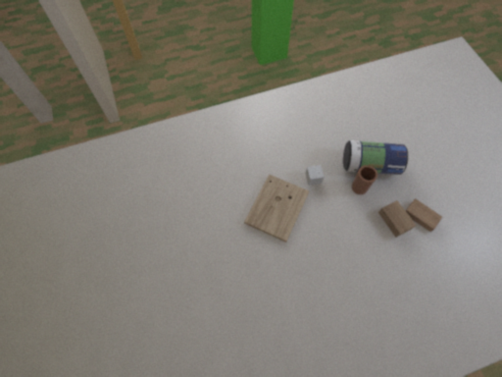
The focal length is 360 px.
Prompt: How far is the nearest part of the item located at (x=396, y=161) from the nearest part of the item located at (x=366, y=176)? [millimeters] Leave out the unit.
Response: 7

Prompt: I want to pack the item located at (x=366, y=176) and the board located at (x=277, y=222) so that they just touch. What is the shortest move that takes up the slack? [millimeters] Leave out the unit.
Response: 93

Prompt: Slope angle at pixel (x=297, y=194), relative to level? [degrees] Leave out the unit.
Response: 0

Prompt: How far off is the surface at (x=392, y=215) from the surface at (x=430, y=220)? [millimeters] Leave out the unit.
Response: 79

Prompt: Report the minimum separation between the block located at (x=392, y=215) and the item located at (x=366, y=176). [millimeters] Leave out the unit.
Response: 47

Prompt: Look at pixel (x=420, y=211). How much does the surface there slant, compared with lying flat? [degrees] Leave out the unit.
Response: 1

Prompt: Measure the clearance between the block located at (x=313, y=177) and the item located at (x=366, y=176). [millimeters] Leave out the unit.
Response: 63

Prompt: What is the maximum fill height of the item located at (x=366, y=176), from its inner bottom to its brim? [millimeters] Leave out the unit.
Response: 57

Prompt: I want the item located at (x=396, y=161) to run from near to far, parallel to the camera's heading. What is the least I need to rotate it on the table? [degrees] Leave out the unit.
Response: 85

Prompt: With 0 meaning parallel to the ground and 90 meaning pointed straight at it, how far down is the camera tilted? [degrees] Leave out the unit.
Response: 64

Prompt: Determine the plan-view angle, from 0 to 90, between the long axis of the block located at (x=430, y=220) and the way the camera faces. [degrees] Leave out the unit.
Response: 49

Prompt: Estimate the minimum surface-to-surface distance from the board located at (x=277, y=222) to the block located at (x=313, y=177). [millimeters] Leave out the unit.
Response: 16

